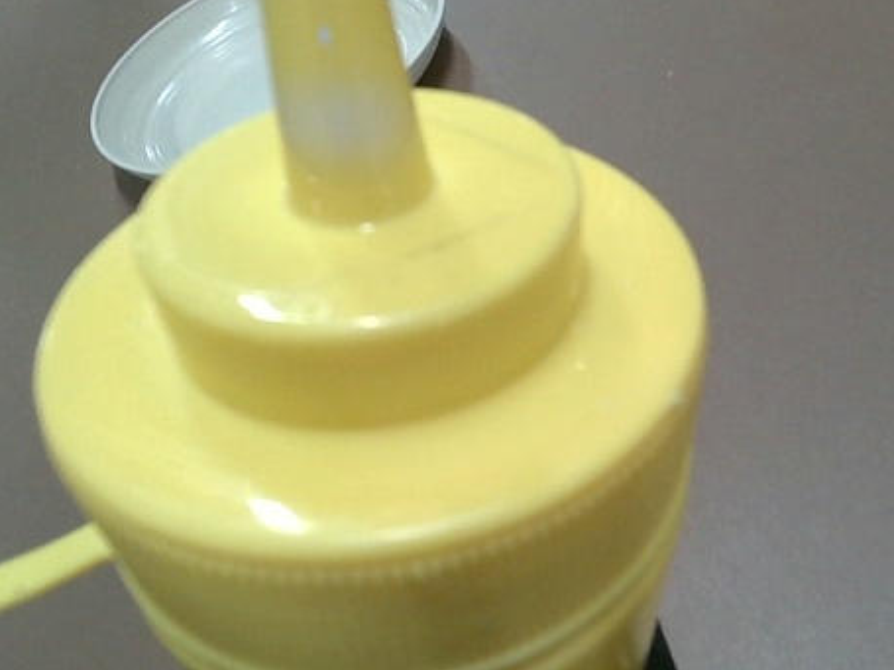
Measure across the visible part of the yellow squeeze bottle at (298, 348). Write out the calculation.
Actual size: about 6.9 cm
Edges: (63, 290), (691, 445)
Size in the image = sqrt((691 - 63)^2 + (445 - 290)^2) = 647 px
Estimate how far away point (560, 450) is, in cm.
6.9
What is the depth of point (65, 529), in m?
0.273
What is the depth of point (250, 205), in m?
0.075
